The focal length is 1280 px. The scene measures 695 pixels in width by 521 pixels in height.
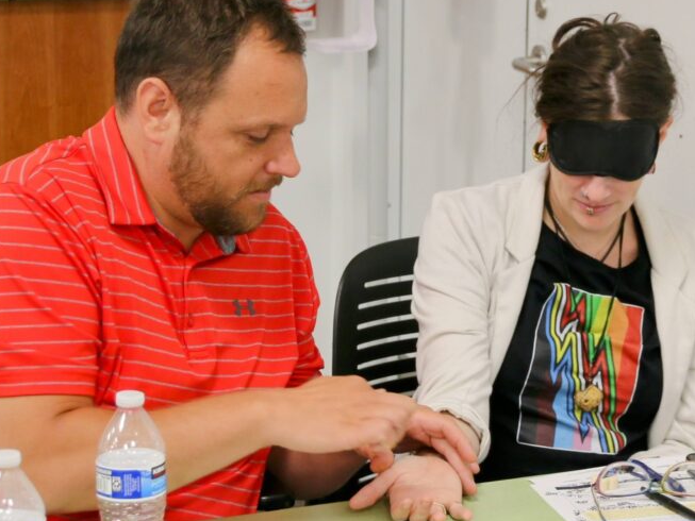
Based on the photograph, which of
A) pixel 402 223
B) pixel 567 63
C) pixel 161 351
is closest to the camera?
pixel 161 351

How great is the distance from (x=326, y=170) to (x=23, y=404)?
101 inches

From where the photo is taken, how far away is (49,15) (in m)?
3.74

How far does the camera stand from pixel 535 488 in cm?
183

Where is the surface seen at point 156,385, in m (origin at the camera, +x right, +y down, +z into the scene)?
(-0.26, 0.17, 1.76)

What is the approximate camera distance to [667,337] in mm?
2180

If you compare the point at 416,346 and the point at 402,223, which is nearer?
the point at 416,346

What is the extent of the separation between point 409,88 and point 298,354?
2.02 metres

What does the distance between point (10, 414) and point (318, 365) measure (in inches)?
23.3

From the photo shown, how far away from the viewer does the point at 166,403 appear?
5.84ft

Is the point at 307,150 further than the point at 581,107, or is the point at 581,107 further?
the point at 307,150

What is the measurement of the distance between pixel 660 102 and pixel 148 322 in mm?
905

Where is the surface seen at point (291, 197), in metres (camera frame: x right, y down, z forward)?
(-0.18, -0.20, 4.06)

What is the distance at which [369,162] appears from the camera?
401 cm

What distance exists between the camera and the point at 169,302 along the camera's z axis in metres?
1.80

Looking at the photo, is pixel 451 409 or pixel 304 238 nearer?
pixel 451 409

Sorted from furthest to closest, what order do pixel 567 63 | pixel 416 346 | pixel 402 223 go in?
pixel 402 223
pixel 416 346
pixel 567 63

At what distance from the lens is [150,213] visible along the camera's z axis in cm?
178

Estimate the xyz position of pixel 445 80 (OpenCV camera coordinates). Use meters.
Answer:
(0.29, -0.54, 3.81)

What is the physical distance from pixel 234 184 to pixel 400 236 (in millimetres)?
2234

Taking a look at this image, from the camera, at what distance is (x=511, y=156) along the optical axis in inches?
137

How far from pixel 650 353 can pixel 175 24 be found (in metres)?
1.00

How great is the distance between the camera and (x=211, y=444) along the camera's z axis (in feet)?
5.35
